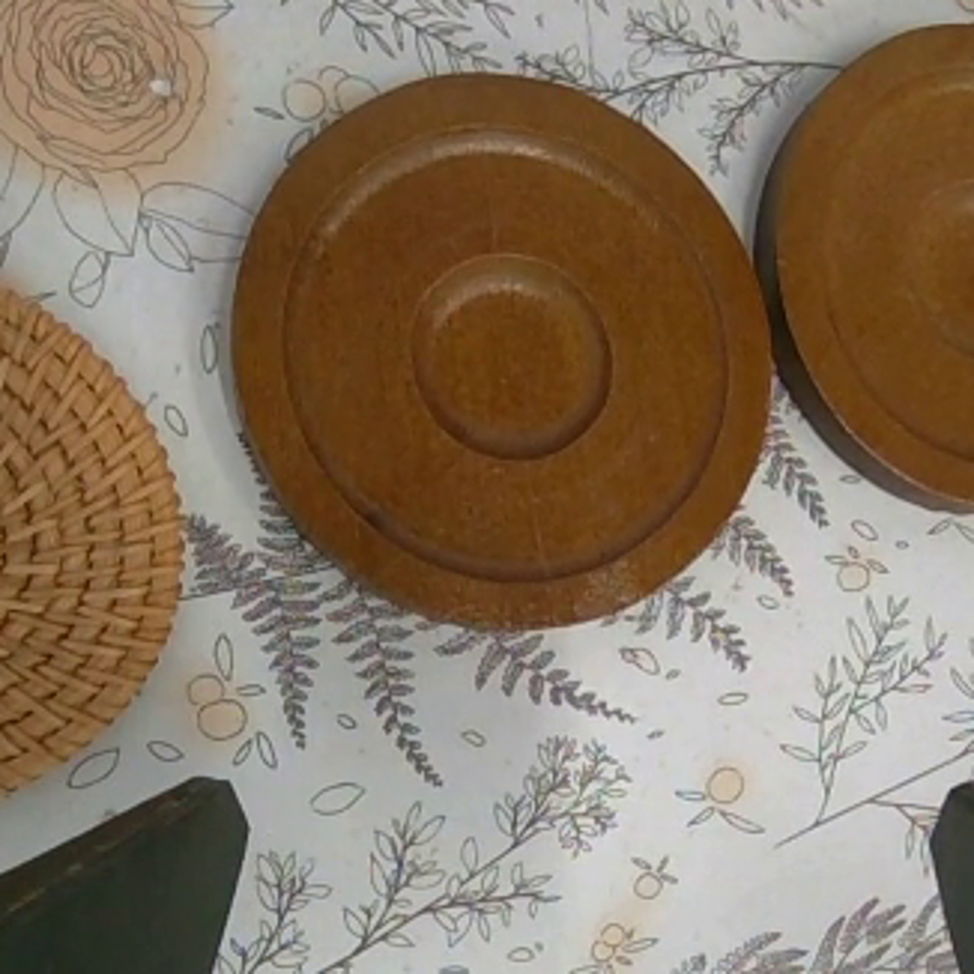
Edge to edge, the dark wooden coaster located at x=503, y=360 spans 107 millimetres.
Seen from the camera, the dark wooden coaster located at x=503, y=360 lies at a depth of 232 millimetres.
